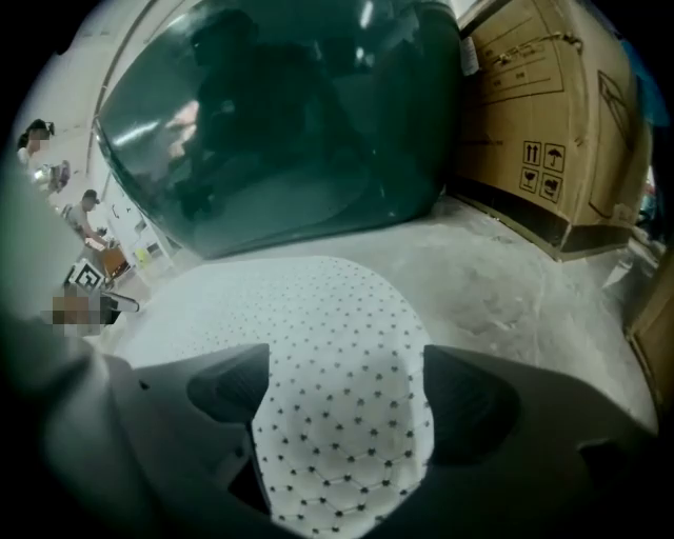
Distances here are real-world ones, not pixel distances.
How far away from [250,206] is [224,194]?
5.9cm

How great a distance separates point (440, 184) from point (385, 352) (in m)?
0.37

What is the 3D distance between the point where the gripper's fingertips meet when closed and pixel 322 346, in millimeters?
43

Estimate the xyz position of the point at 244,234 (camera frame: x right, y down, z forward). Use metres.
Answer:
(-0.227, -0.080, 0.333)

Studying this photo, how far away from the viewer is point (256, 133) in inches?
7.20

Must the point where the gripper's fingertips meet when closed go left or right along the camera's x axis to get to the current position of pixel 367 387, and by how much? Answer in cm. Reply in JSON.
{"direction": "right", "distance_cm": 2.6}

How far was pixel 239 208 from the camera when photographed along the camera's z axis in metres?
0.28

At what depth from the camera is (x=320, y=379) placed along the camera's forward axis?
11.7cm

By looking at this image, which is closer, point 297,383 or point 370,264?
point 297,383

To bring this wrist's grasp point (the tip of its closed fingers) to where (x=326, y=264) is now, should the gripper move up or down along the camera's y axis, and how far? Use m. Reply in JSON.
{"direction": "up", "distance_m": 0.059}

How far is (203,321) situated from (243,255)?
0.683 feet

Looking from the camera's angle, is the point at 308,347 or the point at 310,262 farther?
the point at 310,262

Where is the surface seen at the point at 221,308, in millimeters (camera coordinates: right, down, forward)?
(-188, 64, 210)

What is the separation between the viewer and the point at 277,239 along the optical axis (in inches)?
13.59

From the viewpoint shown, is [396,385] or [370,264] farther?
[370,264]

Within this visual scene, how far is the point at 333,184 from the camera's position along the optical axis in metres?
0.26

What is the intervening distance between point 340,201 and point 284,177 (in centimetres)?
10.8

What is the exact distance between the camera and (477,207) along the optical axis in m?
0.35

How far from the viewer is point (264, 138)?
0.19 m

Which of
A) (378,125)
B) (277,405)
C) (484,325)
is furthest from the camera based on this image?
(378,125)

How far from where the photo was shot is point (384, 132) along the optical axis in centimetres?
19.6

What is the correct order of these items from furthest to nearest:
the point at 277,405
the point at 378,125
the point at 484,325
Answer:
the point at 378,125 → the point at 484,325 → the point at 277,405

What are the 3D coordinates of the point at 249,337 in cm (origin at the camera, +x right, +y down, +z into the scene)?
(-10.8, 8.0, 16.1)

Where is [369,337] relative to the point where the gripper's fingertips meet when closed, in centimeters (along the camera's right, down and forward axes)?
(3.3, 1.2, 3.5)

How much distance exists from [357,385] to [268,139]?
330mm

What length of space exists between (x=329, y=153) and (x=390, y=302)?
0.23 metres

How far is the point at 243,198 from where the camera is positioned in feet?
0.88
